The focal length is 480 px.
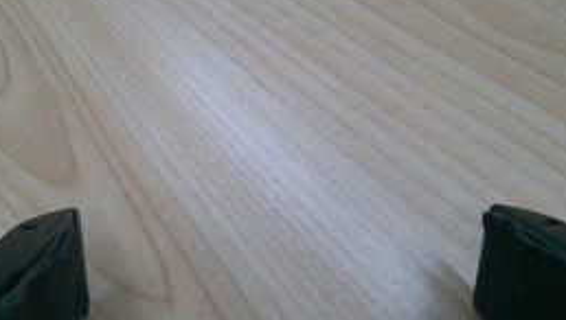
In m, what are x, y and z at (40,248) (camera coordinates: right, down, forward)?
(-0.036, 0.013, 0.067)

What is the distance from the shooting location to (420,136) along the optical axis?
126 millimetres

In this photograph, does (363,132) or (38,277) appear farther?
(363,132)

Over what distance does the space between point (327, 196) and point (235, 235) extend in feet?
0.079

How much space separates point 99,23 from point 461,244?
11.6 cm

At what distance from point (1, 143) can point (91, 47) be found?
0.038 metres

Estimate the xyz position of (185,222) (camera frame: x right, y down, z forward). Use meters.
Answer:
(-0.022, 0.014, 0.107)

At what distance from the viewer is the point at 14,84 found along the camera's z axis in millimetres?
125

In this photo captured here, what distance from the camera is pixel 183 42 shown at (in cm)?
13.8

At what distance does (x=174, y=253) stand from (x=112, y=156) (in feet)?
0.101

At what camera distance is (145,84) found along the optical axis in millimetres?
128

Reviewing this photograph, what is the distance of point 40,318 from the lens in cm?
6.4

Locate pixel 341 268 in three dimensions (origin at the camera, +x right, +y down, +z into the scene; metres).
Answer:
(0.013, 0.024, 0.105)

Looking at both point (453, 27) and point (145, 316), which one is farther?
point (453, 27)

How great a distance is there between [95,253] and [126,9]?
0.079m

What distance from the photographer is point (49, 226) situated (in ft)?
0.243

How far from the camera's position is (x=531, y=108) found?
0.441ft

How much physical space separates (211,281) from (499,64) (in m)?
0.101

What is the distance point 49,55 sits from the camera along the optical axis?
131 mm

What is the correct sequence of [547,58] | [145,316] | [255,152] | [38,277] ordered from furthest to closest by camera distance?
1. [547,58]
2. [255,152]
3. [145,316]
4. [38,277]

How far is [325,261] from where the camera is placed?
0.105 metres

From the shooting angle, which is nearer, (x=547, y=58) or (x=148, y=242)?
(x=148, y=242)

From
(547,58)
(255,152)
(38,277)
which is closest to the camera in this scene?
(38,277)
